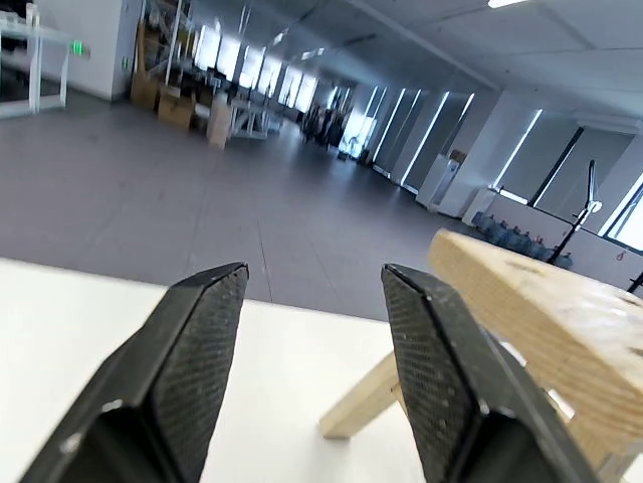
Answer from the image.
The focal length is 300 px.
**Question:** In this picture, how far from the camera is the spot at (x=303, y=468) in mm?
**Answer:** 281mm.

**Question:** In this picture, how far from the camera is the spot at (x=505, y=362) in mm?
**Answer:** 56mm.

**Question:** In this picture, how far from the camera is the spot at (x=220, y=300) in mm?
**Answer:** 80mm.

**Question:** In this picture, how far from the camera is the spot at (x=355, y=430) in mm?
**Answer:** 310mm.

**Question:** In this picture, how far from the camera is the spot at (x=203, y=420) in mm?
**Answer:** 68mm.

